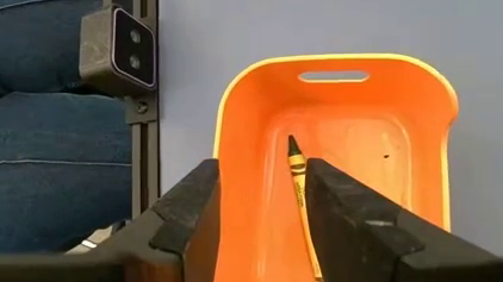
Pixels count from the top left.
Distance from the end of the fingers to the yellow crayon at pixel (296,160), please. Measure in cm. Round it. 12 cm
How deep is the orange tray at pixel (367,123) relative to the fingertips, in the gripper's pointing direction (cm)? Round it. 11 cm
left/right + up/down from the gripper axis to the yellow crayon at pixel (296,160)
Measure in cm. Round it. Right: 3 cm, down: 5 cm
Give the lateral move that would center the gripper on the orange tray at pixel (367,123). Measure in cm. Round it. Right: 7 cm
